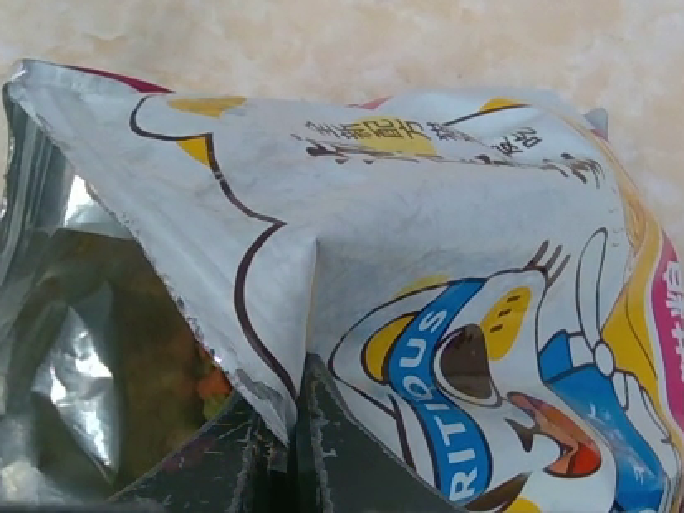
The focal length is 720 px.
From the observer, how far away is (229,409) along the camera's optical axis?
10.8 centimetres

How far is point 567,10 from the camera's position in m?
0.434

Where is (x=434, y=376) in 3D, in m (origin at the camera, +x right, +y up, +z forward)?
(0.023, -0.031, 0.183)

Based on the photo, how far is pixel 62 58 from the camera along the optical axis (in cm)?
42.6

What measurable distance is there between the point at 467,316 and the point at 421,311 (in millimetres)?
18

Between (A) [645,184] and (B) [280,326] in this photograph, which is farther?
(A) [645,184]

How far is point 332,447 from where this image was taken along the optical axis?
0.303 ft

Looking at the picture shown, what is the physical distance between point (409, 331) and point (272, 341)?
0.064 metres

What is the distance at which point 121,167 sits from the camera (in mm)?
142

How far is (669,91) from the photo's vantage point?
42.7cm

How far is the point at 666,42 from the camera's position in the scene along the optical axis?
43.2 cm

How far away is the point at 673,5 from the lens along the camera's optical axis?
1.428ft

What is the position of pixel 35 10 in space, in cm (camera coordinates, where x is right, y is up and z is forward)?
(-18.8, 15.1, 43.0)

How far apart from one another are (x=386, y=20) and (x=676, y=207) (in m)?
0.200

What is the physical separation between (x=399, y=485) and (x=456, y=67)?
378mm
